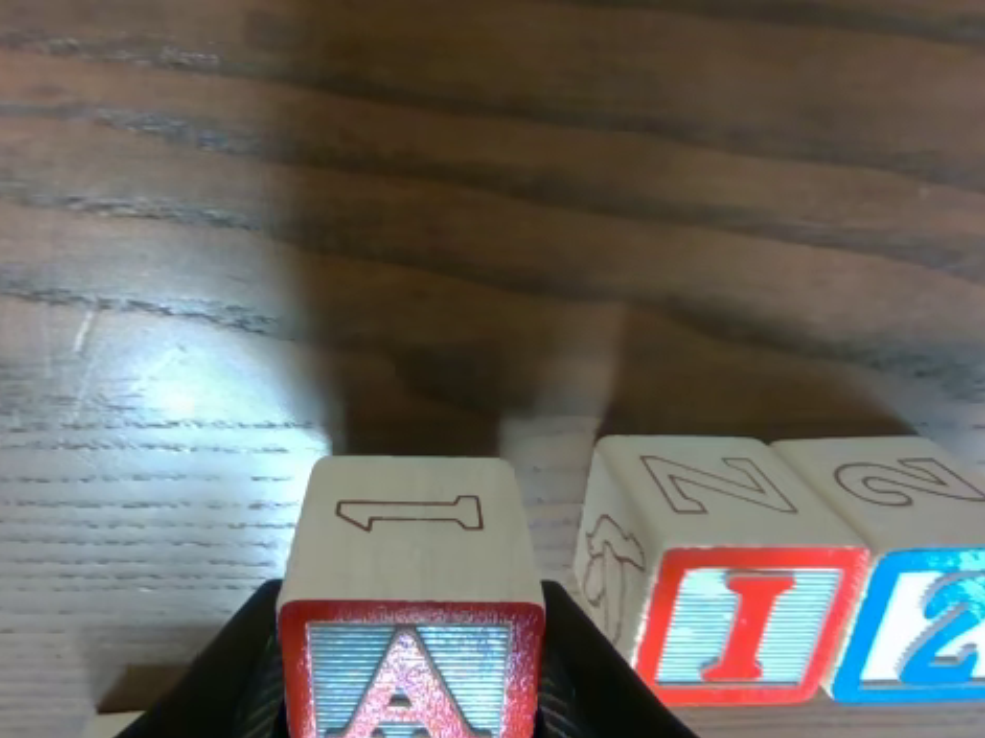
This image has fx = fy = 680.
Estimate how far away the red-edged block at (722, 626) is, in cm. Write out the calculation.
Actual span ~ 2.8 cm
Opposite edges: (649, 626), (845, 626)
Span in the image = 845 - 649 = 196 px
Distance from the camera = focal length * actual span / span in the image = 680 * 2.8 / 196 = 9.7 cm
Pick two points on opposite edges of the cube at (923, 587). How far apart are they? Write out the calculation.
Actual span ~ 4.1 cm
Opposite edges: (919, 438), (927, 700)
Span in the image = sqrt((927 - 919)**2 + (700 - 438)**2) = 262 px
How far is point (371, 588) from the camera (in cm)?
7.7
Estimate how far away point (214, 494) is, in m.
0.118
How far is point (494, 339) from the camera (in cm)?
10.8
